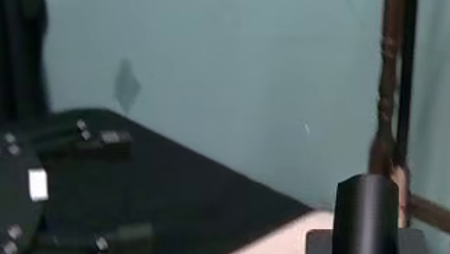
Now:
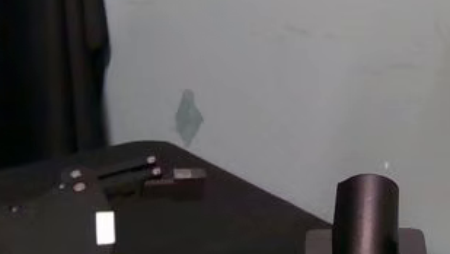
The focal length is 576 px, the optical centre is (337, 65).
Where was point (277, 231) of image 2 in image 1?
[209, 189]
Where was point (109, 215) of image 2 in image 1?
[42, 173]
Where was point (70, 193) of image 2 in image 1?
[5, 155]
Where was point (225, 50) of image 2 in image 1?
[159, 20]
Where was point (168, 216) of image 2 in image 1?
[105, 178]
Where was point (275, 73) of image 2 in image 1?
[207, 43]
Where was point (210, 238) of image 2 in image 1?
[145, 197]
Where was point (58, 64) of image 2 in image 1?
out of view
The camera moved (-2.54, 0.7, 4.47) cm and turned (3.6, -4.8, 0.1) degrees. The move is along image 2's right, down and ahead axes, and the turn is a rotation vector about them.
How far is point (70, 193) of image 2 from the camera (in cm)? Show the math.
Match in image 1: (5, 155)
Lens distortion: small
With the camera's turn undone = (5, 155) rotated by (-3.6, 4.8, -0.1) degrees = (63, 188)
Shift in x = 63 - 70 = -7 px, too small to triangulate
Estimated depth ≈ 28.3 cm
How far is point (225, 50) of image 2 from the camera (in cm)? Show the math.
Match in image 1: (159, 20)
Lens distortion: small
With the camera's turn undone = (159, 20) rotated by (-3.6, 4.8, -0.1) degrees = (211, 57)
Shift in x = 211 - 225 = -14 px
Pixels from centre = 211 - 337 = -126 px
Depth = (focal length × move right - pixels from centre × move ahead) / shift = (576 × (-2.54) - (-126) × 4.47) / (-14) = (-1463.04 - (-563.22)) / (-14) = -899.82 / (-14) = 64.3 cm
